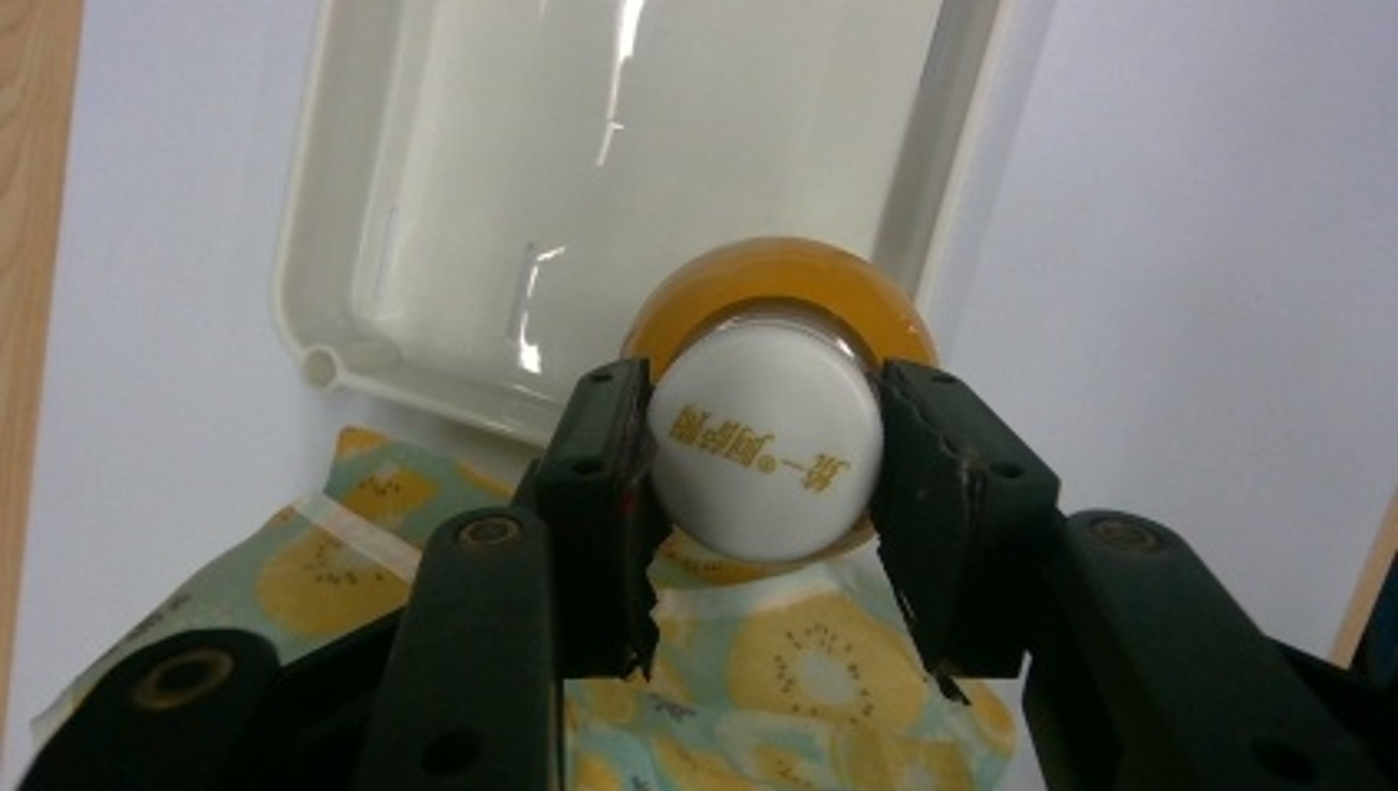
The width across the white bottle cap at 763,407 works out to 2.9cm.
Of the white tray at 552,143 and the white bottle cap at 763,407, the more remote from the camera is the white tray.
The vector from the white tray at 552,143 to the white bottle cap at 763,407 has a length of 19.3cm.
